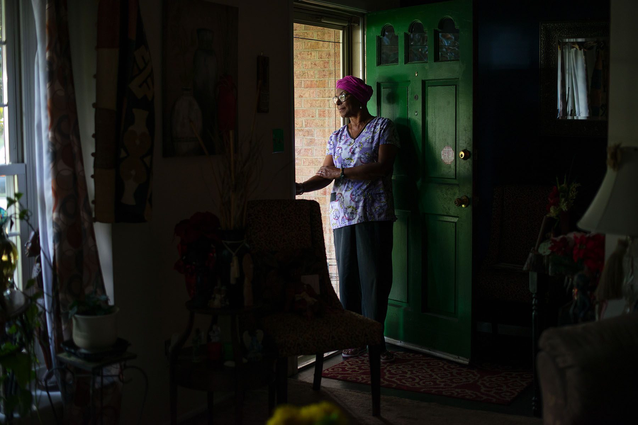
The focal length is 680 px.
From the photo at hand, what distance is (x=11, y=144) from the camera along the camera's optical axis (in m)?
2.67

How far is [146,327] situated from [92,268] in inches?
19.2

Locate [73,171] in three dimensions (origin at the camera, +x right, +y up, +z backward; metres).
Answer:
(-0.95, 0.16, -2.63)

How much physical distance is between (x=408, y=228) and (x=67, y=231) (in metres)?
2.31

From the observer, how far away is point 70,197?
2615mm

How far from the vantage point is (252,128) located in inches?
124

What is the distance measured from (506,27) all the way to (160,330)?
3.03 meters

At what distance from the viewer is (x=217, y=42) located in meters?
3.30

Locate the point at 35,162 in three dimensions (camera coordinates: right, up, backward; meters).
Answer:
(-1.12, 0.20, -2.68)

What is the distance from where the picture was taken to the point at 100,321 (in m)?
2.40

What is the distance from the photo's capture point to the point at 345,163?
161 inches

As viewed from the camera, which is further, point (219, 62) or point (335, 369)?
point (335, 369)

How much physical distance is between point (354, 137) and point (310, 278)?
3.69 feet

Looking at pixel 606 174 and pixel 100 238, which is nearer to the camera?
pixel 606 174

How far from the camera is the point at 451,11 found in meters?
3.99

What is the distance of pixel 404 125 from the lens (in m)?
4.30

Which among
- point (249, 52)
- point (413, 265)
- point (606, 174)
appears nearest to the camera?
point (606, 174)

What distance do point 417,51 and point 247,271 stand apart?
2101 mm

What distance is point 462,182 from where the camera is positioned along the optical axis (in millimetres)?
4031

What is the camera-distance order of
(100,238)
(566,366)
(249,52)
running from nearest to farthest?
(566,366), (100,238), (249,52)

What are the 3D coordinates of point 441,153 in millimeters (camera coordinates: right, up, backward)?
(746, 358, -4125)

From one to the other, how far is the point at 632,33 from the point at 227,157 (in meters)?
1.80

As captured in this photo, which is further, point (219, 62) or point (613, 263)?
point (219, 62)
